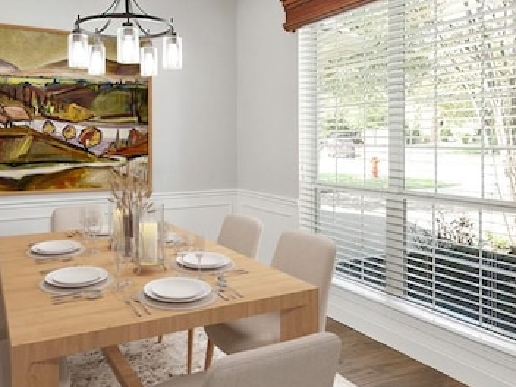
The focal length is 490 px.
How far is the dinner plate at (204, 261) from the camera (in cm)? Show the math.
Edges: (176, 261), (232, 261)
Physical size ~ 24.3 cm
Size in the image = 232 - 176 = 56 px
Distance = focal length * physical size / size in the image = 490 * 24.3 / 56 = 212.6 cm
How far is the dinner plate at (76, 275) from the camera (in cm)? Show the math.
Edges: (43, 280), (109, 274)
Physical size ~ 25.5 cm
Size in the image = sqrt((109 - 43)**2 + (280 - 274)**2) = 66 px
Distance = focal length * physical size / size in the image = 490 * 25.5 / 66 = 189.3 cm
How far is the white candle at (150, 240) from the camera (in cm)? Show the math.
Edges: (149, 221), (149, 265)
Physical size ~ 18.1 cm
Size in the image = 265 - 221 = 44 px
Distance = focal length * physical size / size in the image = 490 * 18.1 / 44 = 201.6 cm
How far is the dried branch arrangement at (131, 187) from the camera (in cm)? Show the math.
Edges: (134, 159), (134, 210)
Physical size ~ 22.7 cm
Size in the image = 210 - 159 = 51 px
Distance = focal length * physical size / size in the image = 490 * 22.7 / 51 = 218.1 cm
